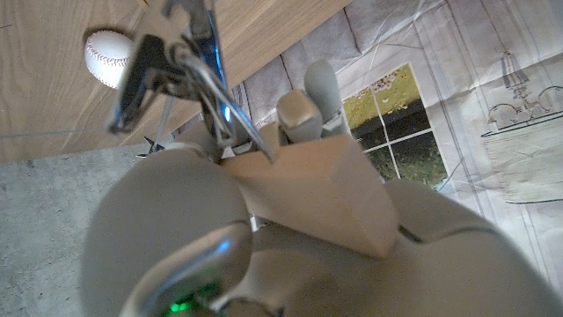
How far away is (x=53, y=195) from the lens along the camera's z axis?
63.4cm

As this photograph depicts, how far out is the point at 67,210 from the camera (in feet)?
2.13

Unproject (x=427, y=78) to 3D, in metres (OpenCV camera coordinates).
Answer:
(0.277, -0.144, 0.362)

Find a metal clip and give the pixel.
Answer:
(167, 61)

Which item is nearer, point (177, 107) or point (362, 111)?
point (362, 111)

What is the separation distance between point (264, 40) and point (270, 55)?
77mm

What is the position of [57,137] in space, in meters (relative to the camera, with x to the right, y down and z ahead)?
(-0.601, -0.064, 0.536)

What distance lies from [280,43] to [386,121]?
30.5 cm

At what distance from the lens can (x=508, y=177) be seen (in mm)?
313

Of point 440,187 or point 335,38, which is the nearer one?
point 440,187

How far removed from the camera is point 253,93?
632mm

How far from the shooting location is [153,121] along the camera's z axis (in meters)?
0.68

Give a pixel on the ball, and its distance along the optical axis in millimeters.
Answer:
(108, 57), 265 millimeters

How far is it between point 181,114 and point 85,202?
441 millimetres

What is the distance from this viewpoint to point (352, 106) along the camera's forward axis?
46.4 centimetres

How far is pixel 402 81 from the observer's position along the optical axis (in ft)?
1.27

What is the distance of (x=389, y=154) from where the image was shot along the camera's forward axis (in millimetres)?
415

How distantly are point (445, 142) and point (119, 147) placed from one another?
3.452 feet

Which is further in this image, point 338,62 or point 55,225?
point 55,225
